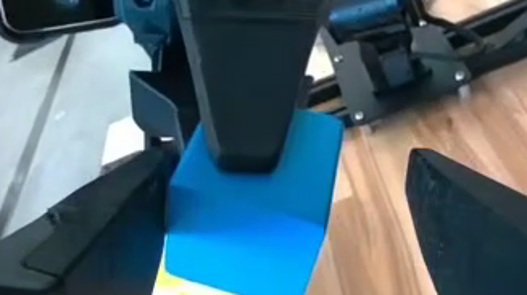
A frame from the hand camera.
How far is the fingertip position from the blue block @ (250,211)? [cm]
The blue block @ (250,211) is located 1.3 centimeters from the end effector's fingertips.

